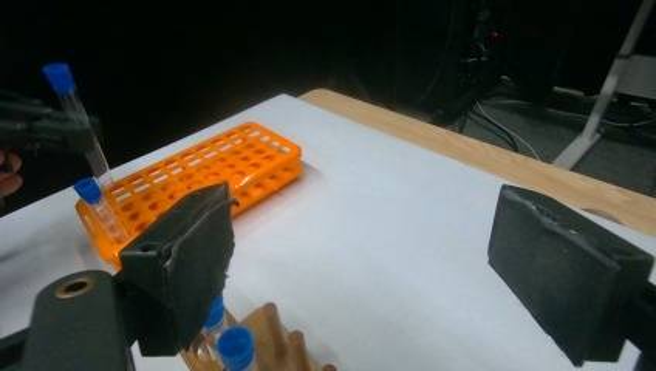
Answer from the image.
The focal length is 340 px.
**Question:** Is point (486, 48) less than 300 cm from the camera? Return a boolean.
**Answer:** true

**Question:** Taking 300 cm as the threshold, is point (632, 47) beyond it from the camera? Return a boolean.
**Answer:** false

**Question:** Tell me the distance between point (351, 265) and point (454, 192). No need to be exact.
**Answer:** 16 cm

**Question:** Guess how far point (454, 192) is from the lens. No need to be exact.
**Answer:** 41 cm

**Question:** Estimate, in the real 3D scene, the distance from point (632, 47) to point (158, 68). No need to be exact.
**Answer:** 167 cm

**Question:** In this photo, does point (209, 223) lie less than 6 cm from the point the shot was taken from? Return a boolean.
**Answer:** false

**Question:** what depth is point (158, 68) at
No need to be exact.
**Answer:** 102 cm

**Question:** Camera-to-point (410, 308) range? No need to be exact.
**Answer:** 29 cm

